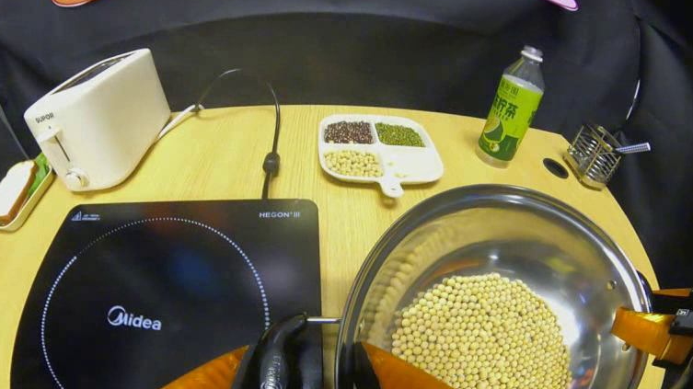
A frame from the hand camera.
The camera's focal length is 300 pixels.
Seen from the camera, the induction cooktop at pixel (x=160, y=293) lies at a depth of 16 centimetres.
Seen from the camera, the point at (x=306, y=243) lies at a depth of 21 centimetres.
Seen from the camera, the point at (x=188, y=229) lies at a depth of 21 centimetres.
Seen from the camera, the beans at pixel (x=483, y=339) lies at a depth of 18 centimetres.
